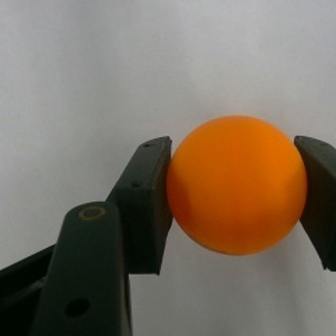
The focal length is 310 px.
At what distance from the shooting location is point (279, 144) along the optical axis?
0.283 ft

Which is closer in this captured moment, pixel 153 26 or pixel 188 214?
pixel 188 214

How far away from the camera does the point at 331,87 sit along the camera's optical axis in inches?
4.59

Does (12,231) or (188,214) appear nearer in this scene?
(188,214)

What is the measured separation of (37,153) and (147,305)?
80 mm

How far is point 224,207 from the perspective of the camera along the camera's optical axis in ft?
0.272

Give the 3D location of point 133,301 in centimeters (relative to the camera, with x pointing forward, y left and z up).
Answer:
(13.1, 1.4, -5.6)

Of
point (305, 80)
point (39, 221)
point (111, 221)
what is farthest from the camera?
point (39, 221)

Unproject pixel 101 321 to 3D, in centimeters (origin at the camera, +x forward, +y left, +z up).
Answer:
(4.8, 1.0, -2.3)

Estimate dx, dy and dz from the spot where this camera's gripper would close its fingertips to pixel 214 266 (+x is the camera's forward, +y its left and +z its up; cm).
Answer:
(1.5, 0.5, -3.5)

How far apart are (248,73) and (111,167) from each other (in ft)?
0.229

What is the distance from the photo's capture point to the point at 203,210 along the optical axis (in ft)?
0.279

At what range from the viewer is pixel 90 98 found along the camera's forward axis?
0.444 feet

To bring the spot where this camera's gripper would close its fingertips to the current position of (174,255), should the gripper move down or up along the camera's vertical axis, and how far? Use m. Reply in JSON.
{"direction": "down", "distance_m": 0.030}

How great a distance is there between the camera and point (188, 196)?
3.45 inches

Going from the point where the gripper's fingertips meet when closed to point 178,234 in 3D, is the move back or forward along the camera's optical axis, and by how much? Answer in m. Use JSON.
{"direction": "forward", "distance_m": 0.018}

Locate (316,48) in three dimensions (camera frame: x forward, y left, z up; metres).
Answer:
(0.118, -0.061, 0.050)

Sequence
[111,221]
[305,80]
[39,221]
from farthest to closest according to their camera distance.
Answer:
[39,221] → [305,80] → [111,221]

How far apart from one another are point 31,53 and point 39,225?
74mm

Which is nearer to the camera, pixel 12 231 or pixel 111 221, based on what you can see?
pixel 111 221

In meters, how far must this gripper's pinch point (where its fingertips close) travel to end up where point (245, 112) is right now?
0.033

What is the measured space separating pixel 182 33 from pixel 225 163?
0.234 feet

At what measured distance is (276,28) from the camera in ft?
0.397

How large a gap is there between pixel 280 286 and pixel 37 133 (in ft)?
0.398

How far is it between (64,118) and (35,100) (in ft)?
0.050

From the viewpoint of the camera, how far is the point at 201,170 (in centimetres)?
8.6

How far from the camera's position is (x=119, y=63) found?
133 millimetres
